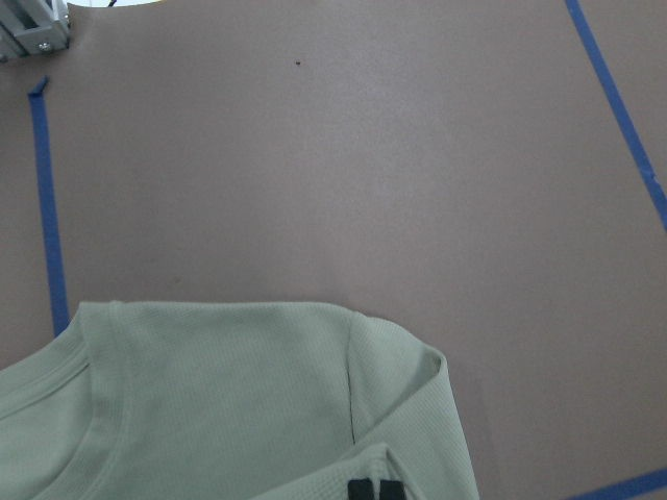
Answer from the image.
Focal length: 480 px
depth to the spot at pixel x=71, y=352 (inches)	11.6
lens-to-spot at pixel x=483, y=29 distance (inches)	14.2
further back: the spot at pixel x=410, y=354 or the spot at pixel x=367, y=108	spot at pixel x=367, y=108
estimated depth of the spot at pixel x=109, y=49 (inches)	13.8
